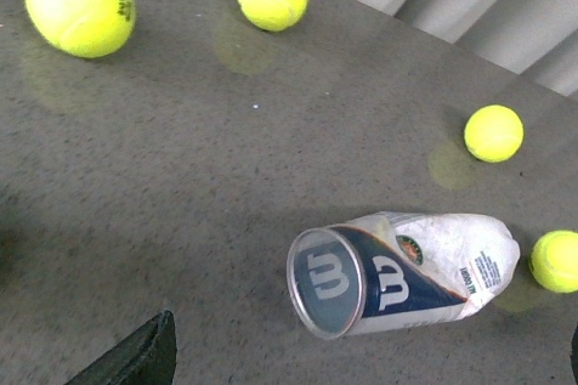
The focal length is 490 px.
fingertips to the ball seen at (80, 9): 313 mm.
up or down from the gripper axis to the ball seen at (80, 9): Up.
